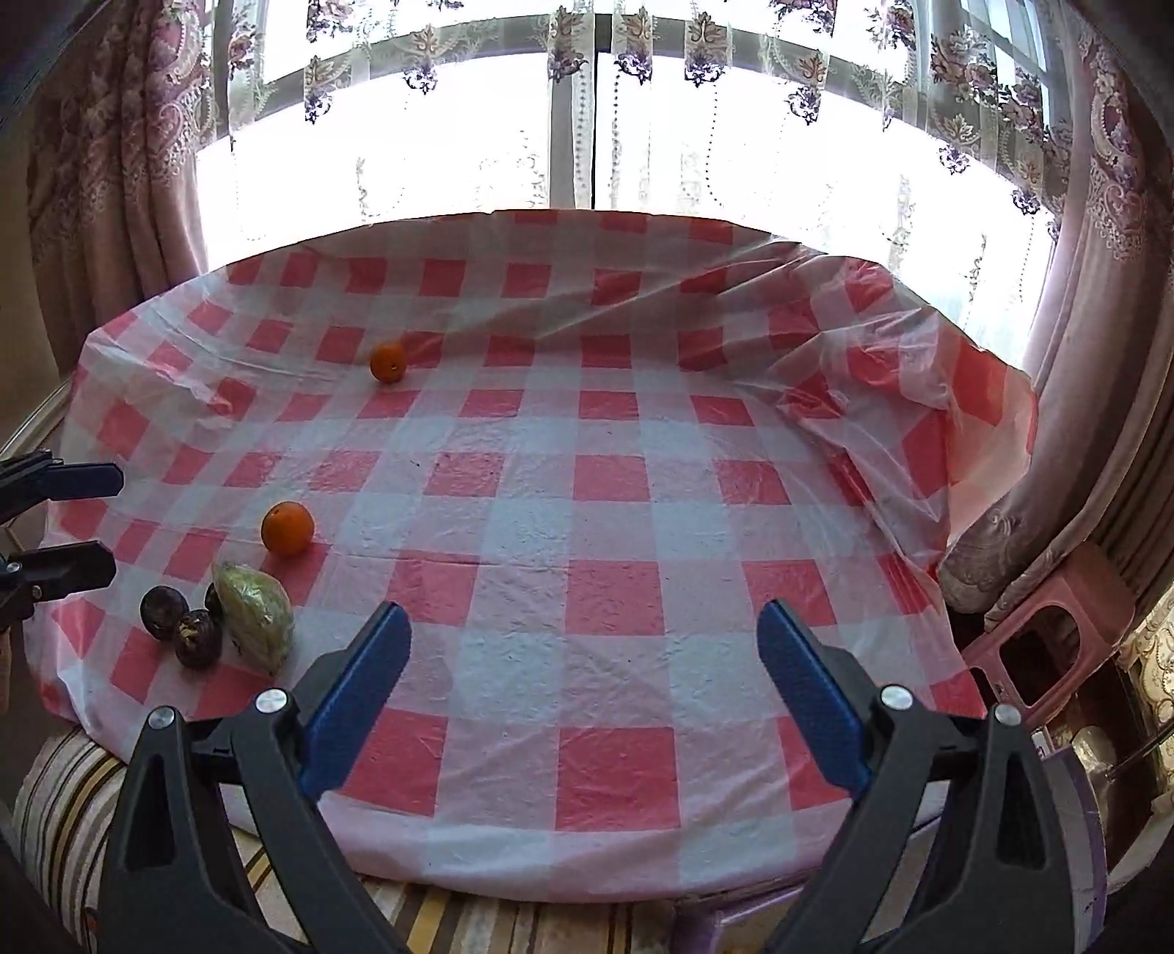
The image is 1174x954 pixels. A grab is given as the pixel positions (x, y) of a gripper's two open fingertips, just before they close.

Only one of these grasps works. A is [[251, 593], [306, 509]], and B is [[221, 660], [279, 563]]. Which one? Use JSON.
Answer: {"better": "B", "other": "finger_hits_object"}

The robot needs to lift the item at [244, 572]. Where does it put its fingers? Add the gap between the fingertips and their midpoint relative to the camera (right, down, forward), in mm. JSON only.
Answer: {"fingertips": [[236, 653], [281, 573]], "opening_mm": 62, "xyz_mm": [-191, 75, 206]}

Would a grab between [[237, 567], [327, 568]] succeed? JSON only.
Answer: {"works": false, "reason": "misses"}

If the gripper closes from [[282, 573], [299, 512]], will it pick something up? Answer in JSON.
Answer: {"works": true}

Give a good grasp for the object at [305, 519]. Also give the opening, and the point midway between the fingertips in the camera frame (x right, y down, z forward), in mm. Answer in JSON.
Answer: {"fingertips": [[258, 562], [327, 519]], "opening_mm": 64, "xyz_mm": [-211, 41, 276]}

